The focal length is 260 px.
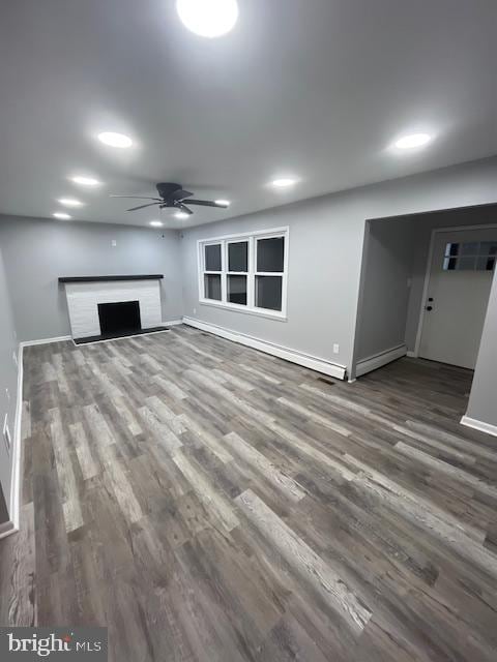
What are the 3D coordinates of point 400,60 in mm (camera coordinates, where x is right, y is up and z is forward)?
(671, 1197, 1162)

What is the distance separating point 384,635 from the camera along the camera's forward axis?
3.64 feet

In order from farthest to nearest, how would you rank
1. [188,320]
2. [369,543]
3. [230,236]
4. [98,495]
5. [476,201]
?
[188,320], [230,236], [476,201], [98,495], [369,543]

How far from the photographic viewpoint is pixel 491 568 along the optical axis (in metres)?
1.37

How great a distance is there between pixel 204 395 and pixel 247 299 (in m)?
2.38

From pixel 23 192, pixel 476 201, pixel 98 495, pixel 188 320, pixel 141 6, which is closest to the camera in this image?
pixel 141 6

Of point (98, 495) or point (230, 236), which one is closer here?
point (98, 495)

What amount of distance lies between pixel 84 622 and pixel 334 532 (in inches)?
50.8

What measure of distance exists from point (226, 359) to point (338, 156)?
10.2ft

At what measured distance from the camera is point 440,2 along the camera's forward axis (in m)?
0.90

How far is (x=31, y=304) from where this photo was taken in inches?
198

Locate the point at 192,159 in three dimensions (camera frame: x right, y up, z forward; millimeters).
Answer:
(-491, 1490, 2285)

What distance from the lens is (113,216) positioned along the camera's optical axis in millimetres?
4754

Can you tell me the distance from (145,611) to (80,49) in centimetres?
247

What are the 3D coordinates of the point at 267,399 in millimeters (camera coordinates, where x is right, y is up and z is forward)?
(222, -800, 3053)

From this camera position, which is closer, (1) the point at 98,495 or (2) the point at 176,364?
(1) the point at 98,495

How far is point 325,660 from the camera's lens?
103cm

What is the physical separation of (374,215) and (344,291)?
925 mm

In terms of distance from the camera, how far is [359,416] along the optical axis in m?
2.73

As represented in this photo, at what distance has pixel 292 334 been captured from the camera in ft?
13.9

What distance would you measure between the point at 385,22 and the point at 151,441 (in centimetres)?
287

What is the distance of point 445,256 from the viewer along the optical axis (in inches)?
159

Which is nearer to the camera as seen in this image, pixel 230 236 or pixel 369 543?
pixel 369 543
